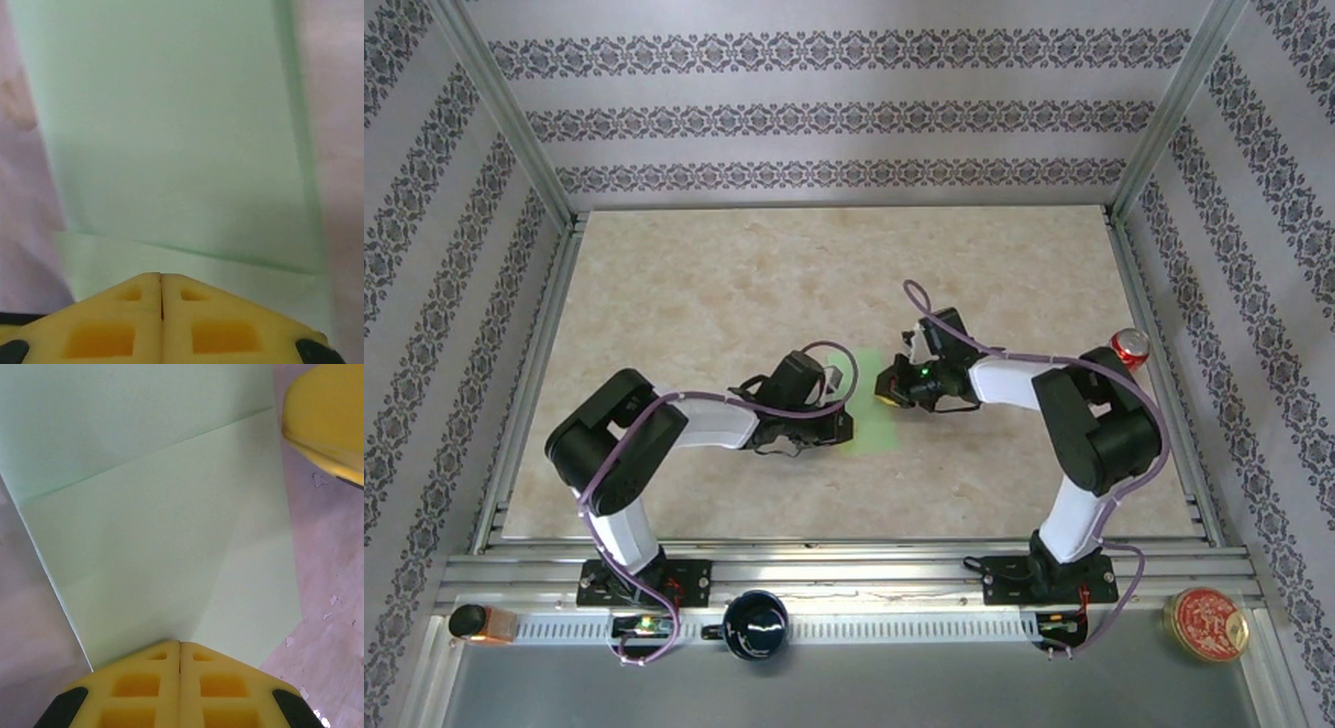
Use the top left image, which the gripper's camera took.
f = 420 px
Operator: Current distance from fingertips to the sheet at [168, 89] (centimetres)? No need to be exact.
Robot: 5 centimetres
